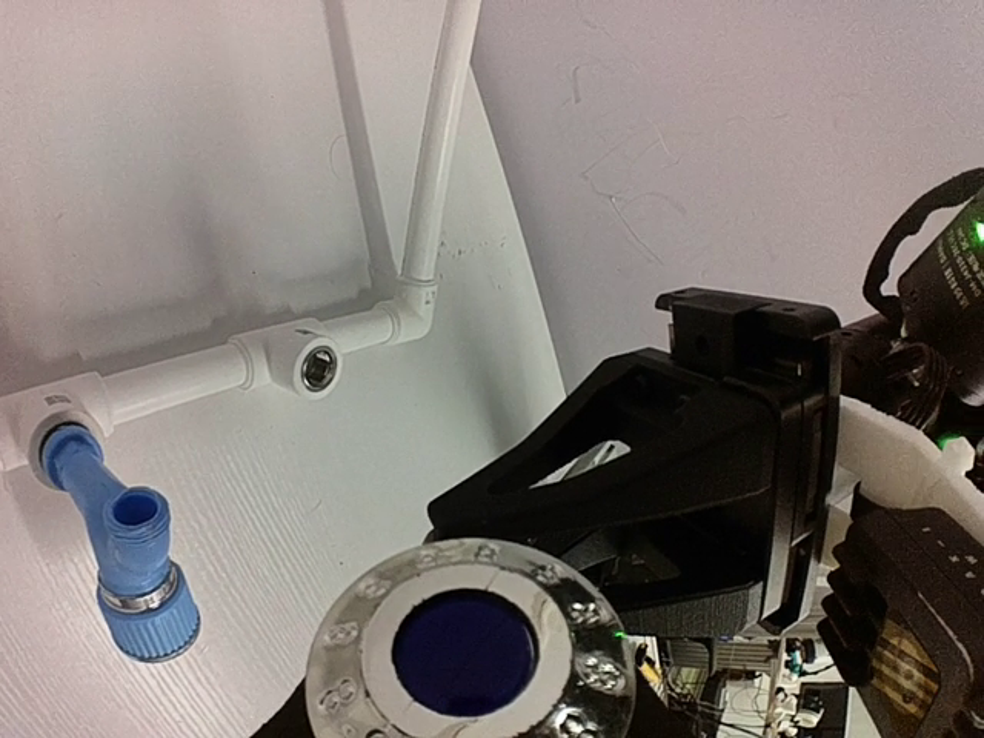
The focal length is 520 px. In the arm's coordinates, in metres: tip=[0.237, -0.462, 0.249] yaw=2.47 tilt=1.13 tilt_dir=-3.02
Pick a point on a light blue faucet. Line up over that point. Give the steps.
Light blue faucet: at (148, 608)
Going straight down, the gripper lands at: (111, 520)
Offset right in the image ≈ -0.019 m (measured in the arm's xy plane; from this camera angle, the point appears right of the landing spot)
Offset up in the image ≈ -0.021 m
Image right, in the arm's axes = (cos(yaw), sin(yaw)) = (cos(2.47), sin(2.47)) = (-0.783, 0.622)
Image up, in the arm's axes = (-sin(yaw), cos(yaw)) = (-0.622, -0.783)
Move = offset right * image right + offset up * image up = -0.019 * (-0.783, 0.622) + (-0.021) * (-0.622, -0.783) = (0.028, 0.005) m
New position = tip + move = (0.237, -0.462) + (0.028, 0.005) = (0.265, -0.457) m
Length of the move = sqrt(0.028^2 + 0.005^2) = 0.028 m
Lined up before the move (within 0.02 m)? 0.028 >= 0.02, so no
